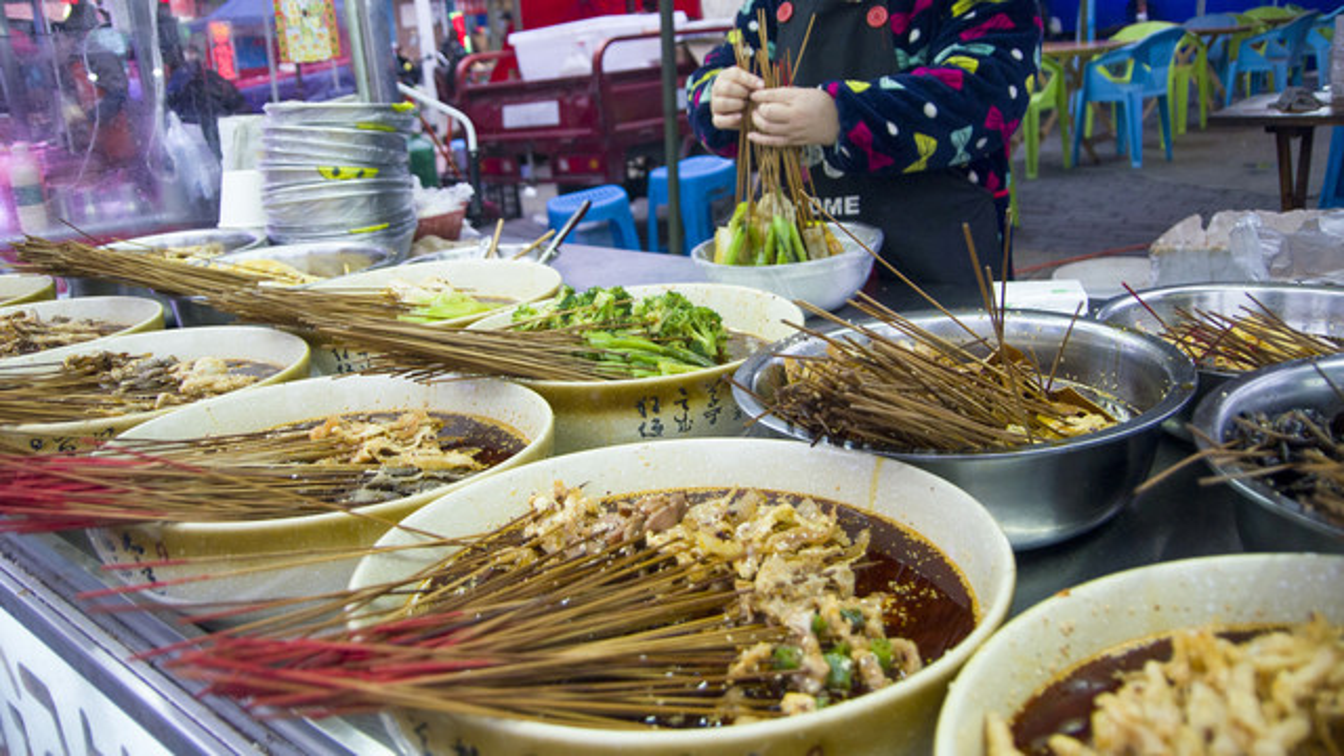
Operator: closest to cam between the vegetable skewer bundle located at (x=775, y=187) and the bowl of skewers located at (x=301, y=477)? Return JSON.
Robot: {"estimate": "bowl of skewers"}
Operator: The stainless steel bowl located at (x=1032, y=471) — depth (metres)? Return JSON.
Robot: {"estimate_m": 0.75}
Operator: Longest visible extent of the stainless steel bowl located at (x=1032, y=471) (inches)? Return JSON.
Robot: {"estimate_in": 11}
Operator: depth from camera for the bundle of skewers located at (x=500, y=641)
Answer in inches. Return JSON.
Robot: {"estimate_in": 25}
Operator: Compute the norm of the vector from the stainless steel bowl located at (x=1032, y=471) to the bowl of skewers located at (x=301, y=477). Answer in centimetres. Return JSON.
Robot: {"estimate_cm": 53}
